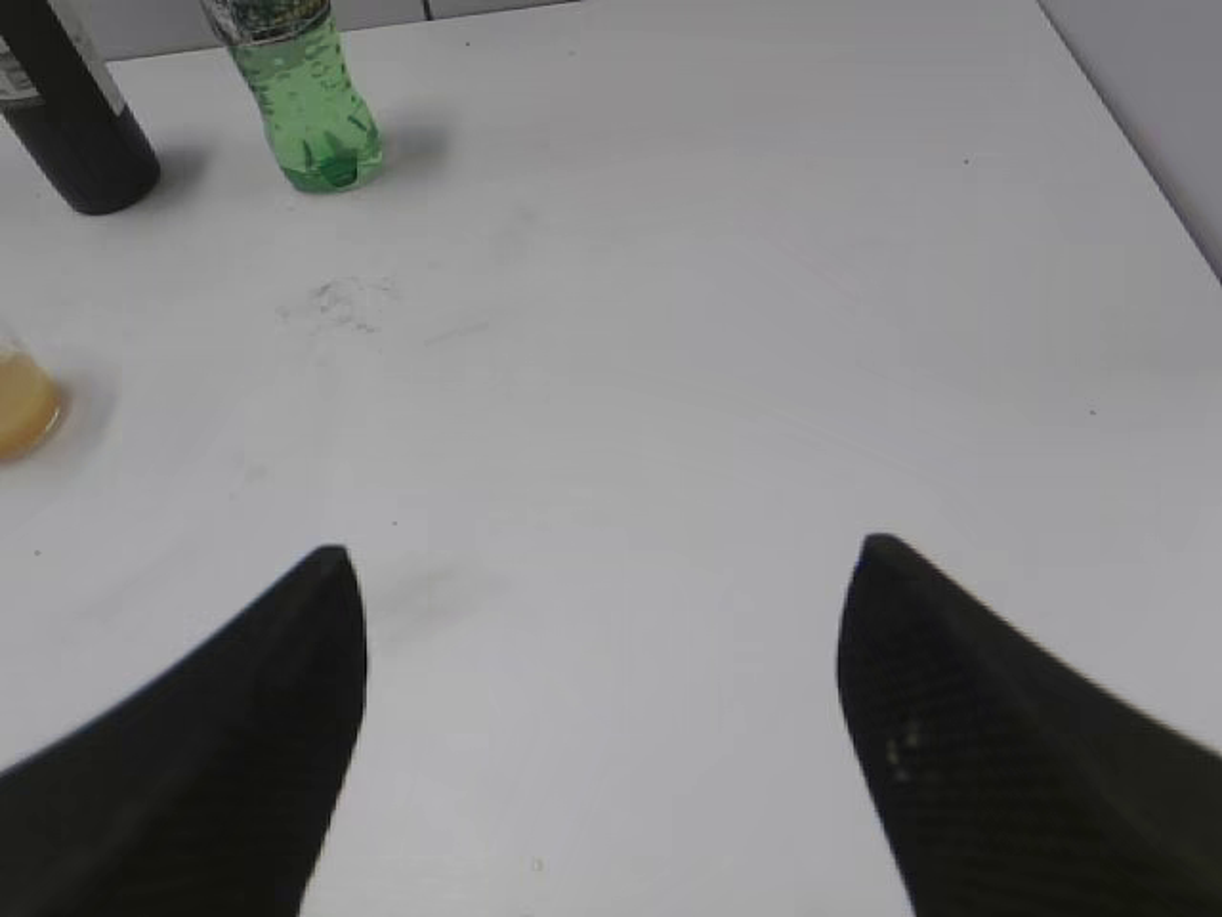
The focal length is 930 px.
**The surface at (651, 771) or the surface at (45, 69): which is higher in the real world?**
The surface at (45, 69)

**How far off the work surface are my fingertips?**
0.223m

